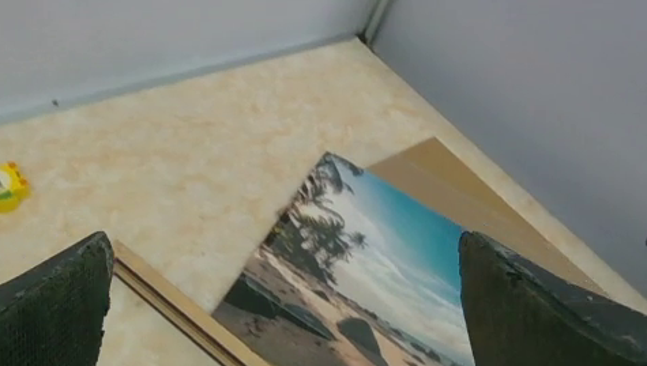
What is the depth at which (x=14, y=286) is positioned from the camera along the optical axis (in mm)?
104

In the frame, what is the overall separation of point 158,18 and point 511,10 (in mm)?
493

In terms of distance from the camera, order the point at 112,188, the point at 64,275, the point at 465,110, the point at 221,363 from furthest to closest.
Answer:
the point at 465,110 → the point at 112,188 → the point at 221,363 → the point at 64,275

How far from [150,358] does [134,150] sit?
25.3cm

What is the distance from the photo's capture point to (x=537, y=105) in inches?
34.29

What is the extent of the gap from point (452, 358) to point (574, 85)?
1.421 ft

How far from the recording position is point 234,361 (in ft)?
1.717

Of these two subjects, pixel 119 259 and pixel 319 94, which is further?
pixel 319 94

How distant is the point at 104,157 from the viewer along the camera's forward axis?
63.9 cm

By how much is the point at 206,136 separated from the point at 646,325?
656 millimetres

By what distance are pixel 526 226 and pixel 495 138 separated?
0.194 metres

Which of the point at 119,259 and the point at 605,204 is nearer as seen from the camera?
the point at 119,259

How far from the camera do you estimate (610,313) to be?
9.6 centimetres

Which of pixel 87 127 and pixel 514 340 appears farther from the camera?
pixel 87 127

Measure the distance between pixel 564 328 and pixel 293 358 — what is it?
0.481 metres

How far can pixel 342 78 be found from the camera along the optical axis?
89.0 cm

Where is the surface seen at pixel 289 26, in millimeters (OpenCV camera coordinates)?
(-54, -239, 891)

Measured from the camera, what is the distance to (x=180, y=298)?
1.761 feet

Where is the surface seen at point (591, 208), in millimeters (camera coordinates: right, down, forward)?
(380, 36, 863)

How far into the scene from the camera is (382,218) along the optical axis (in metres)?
0.712

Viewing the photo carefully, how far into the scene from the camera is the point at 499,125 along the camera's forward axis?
92.5 centimetres

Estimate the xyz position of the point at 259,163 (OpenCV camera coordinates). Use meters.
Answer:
(-0.079, -0.023, 0.711)

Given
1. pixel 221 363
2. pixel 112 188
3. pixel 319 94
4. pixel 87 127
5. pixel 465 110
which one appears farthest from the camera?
pixel 465 110
